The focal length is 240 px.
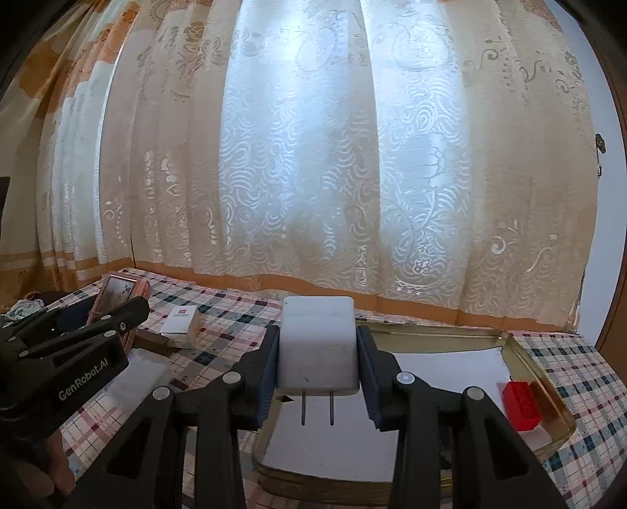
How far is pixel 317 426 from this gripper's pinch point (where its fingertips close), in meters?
0.115

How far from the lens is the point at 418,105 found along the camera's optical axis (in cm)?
26.7

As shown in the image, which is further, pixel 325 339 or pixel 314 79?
pixel 314 79

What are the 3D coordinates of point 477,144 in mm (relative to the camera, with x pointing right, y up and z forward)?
(244, 191, 268)

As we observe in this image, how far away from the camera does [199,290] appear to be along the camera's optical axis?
17.27 inches

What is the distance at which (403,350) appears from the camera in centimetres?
28.5

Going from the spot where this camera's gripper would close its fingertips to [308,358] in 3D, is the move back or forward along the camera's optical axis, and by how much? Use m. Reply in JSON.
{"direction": "back", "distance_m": 0.027}

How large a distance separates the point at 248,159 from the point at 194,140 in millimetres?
124

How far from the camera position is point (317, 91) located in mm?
311

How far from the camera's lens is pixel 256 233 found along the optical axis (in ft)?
1.369

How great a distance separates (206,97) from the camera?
0.319 m

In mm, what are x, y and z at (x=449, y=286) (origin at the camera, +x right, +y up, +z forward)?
(219, -26, 352)

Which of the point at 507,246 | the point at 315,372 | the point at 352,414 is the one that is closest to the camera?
the point at 315,372

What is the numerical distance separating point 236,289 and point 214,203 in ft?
0.555

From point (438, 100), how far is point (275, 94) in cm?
27.3

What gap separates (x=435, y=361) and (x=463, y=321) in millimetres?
155

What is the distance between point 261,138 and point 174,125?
0.698ft

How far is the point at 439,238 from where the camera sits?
0.329 meters

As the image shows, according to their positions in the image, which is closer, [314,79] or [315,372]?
[315,372]

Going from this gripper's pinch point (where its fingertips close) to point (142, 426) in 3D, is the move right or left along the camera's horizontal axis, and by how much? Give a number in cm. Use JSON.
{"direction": "left", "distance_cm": 5.4}

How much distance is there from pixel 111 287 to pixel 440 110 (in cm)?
43.3

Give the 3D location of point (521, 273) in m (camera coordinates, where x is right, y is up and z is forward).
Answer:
(0.356, -0.005, 0.305)

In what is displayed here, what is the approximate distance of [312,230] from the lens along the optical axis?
0.393 metres

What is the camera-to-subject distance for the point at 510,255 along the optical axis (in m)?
0.304

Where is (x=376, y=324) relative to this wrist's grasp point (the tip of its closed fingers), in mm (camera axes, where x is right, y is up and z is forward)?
(72, -30, 152)

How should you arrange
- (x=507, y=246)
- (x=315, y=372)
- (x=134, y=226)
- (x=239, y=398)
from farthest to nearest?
(x=134, y=226), (x=507, y=246), (x=315, y=372), (x=239, y=398)

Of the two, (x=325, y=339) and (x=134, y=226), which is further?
(x=134, y=226)
